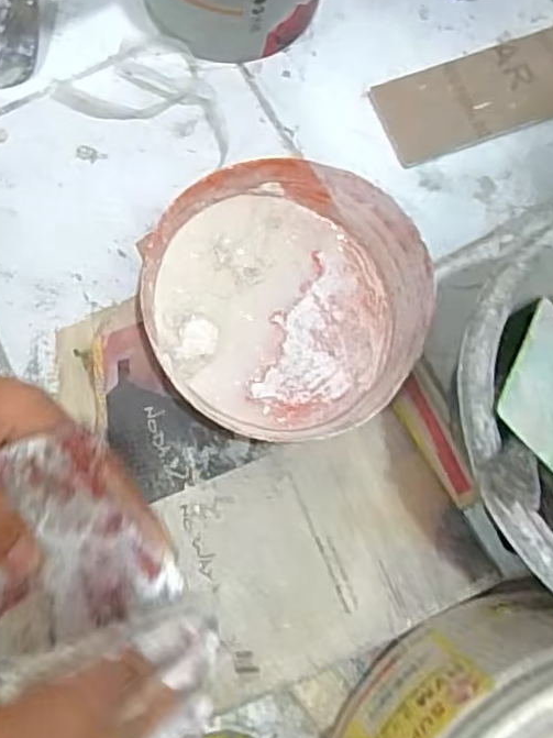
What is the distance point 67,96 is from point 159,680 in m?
0.471

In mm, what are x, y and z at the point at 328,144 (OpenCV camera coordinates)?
(47, -203, 575)

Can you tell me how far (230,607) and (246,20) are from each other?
1.502 ft

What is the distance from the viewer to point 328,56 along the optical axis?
584mm

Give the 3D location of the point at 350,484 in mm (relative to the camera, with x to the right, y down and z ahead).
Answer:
(51, 80, 533)

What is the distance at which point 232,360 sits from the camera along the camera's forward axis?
20.83 inches

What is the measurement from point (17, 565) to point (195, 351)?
0.258 meters

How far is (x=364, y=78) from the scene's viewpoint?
0.586 m

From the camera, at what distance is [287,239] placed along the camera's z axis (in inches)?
21.62

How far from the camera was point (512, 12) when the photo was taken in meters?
0.610

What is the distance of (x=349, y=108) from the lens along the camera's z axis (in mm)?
580

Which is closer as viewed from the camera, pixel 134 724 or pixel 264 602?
pixel 134 724

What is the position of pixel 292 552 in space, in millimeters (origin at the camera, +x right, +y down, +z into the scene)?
(7, 127, 524)

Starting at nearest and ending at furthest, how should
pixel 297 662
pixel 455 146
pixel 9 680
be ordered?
pixel 9 680 < pixel 297 662 < pixel 455 146

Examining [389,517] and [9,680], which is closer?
[9,680]

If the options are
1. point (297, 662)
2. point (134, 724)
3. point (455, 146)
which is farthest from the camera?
point (455, 146)

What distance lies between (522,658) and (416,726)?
0.237 ft

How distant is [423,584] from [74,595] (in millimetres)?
312

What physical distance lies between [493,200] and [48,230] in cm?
39.1

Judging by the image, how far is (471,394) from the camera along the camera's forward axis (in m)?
0.412

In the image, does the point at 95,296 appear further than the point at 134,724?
Yes

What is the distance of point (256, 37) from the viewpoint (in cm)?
53.2

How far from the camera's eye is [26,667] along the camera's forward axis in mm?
248
